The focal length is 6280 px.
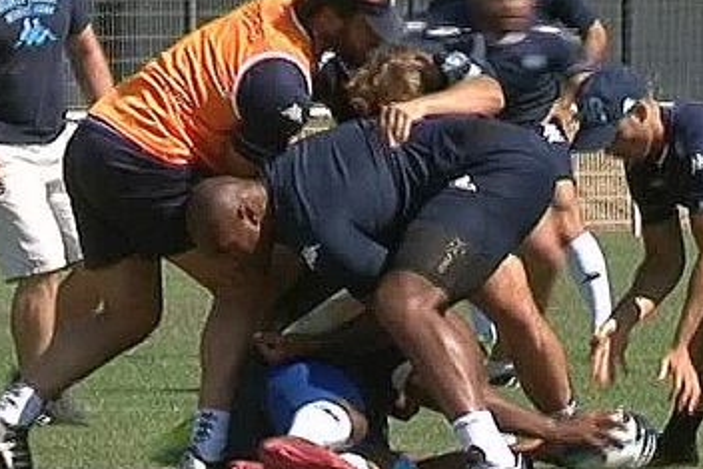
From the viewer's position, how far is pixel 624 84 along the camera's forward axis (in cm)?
1896

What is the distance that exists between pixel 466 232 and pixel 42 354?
2121 mm

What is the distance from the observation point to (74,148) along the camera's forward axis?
19347mm

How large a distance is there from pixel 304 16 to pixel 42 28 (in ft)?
15.8

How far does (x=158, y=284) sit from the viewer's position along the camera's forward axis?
19.6 metres

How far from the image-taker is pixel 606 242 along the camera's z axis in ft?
168

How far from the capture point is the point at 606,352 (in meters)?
19.3

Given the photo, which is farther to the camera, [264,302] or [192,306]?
[192,306]

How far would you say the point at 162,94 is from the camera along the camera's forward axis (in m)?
19.0

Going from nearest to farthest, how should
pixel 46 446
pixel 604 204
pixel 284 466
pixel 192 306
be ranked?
pixel 284 466
pixel 46 446
pixel 192 306
pixel 604 204

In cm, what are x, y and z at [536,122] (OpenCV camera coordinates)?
(73, -44, 2481)

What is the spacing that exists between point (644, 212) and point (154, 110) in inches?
76.3

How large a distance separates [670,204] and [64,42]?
14.2 ft

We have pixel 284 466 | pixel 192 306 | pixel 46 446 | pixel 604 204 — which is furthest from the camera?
pixel 604 204

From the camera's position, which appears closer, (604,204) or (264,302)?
(264,302)

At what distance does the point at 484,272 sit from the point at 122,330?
1.56 m

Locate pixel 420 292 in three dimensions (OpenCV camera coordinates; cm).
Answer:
(20, 17, 1816)

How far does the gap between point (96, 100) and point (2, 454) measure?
7.97ft

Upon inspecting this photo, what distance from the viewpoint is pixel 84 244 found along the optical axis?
777 inches

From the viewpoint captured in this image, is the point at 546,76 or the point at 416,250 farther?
the point at 546,76

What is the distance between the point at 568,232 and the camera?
1102 inches

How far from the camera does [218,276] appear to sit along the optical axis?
19.3 m

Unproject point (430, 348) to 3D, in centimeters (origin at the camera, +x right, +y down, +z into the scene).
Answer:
(23, 33, 1814)
